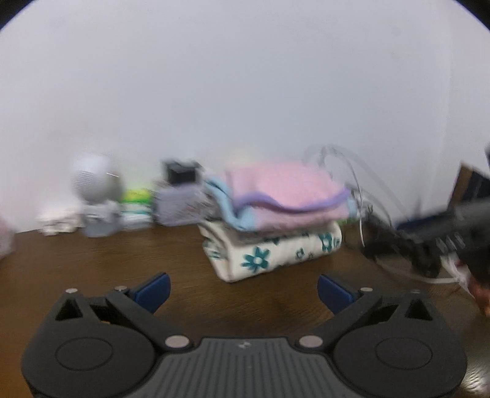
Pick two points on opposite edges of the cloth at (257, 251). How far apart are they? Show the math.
Actual size ≈ 18.1 cm
Edge pixels: (204, 251), (332, 252)
Apparent size = sqrt((332 - 204)^2 + (252 - 251)^2) = 128 px
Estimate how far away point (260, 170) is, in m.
0.264
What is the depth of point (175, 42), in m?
0.291
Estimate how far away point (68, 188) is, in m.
0.341
